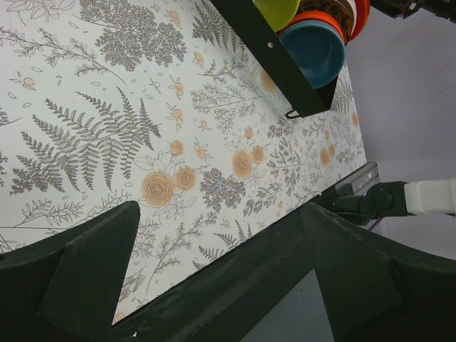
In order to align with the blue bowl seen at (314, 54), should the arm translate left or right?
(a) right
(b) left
(a)
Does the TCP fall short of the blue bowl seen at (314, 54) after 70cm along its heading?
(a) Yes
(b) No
(b)
